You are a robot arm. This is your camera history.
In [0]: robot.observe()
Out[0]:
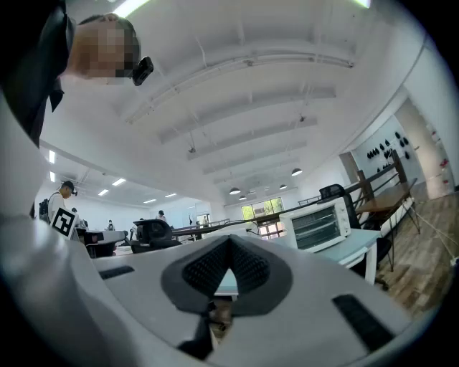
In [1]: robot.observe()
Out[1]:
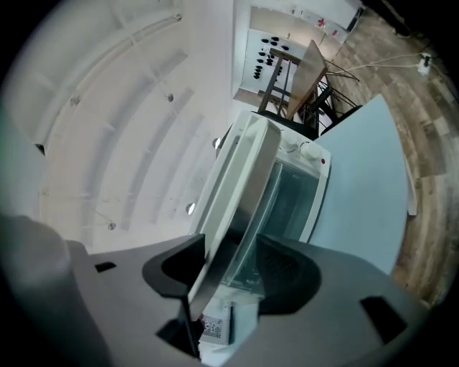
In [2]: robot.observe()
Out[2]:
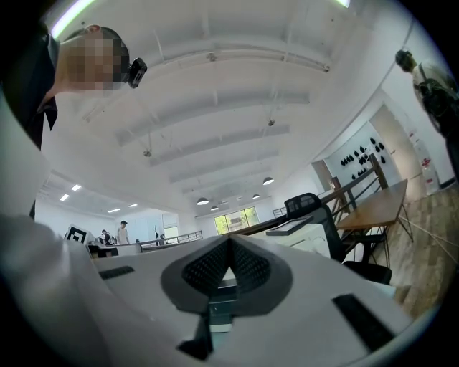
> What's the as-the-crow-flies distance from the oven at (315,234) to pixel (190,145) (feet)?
12.4 ft
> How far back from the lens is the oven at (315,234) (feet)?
0.8 ft
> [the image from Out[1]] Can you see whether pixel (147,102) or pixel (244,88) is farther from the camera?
pixel (244,88)
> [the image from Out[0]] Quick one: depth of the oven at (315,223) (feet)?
1.8 ft
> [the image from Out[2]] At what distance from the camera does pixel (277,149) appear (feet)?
16.2 ft
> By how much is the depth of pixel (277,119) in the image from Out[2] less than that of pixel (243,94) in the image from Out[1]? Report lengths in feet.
2.4 ft
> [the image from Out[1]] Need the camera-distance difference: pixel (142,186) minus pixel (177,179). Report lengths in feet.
-6.0 ft
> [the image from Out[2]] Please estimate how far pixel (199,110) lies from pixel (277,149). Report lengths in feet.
13.2 ft
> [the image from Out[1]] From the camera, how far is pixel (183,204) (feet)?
19.7 ft
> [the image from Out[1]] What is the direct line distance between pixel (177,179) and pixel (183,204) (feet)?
6.2 ft
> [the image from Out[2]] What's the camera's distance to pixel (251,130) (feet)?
11.4 ft
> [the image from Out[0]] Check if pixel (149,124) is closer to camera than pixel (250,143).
yes
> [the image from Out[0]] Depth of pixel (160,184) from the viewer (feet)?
9.6 ft
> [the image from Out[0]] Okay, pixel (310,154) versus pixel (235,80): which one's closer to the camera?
pixel (235,80)
